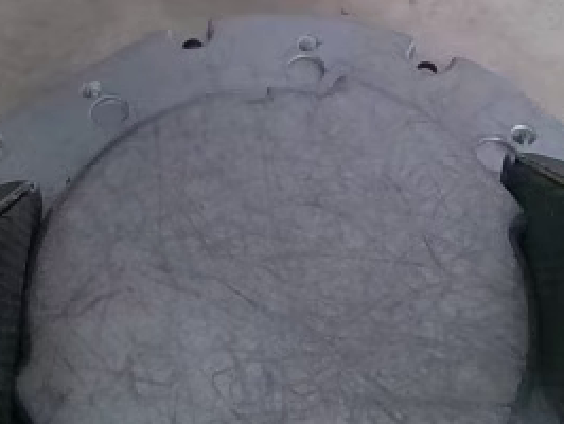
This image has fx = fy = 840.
[request] Depth reading at point (x=562, y=283)?
[reply] ~89mm
[request] Give the depth of point (x=386, y=166) relative to the camera.
[reply] ~98mm
[request] Need the closer of point (x=276, y=412) and point (x=361, y=13) to the camera.
[reply] point (x=276, y=412)
